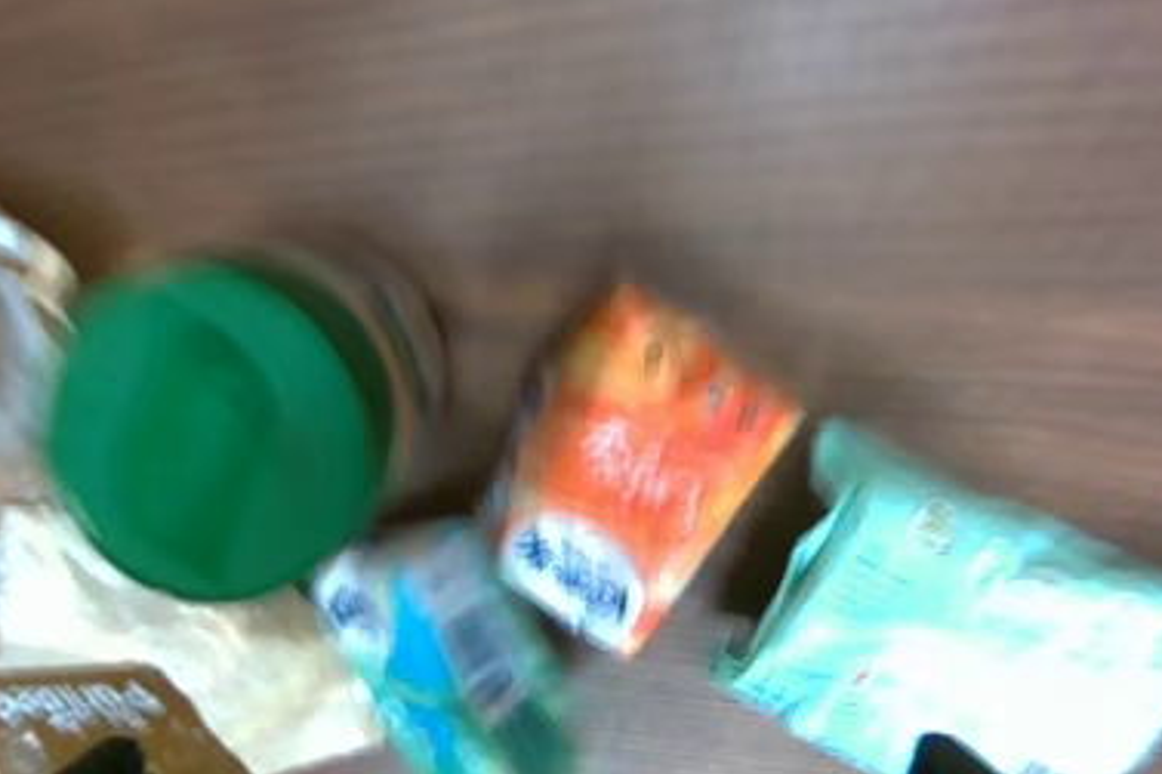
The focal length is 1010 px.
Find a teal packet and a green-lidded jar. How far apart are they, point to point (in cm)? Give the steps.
Teal packet: at (439, 633), depth ≈ 23.9 cm
Green-lidded jar: at (248, 399), depth ≈ 18.1 cm
Gap across the image ≈ 6.2 cm
Depth gap = 23.9 − 18.1 = 5.8 cm
Straight-line distance = √(gap across the image² + depth gap²) = √(6.2² + 5.8²) = 8.5 cm
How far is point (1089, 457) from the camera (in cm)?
24.1
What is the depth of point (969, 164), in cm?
22.8
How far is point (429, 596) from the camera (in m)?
0.240
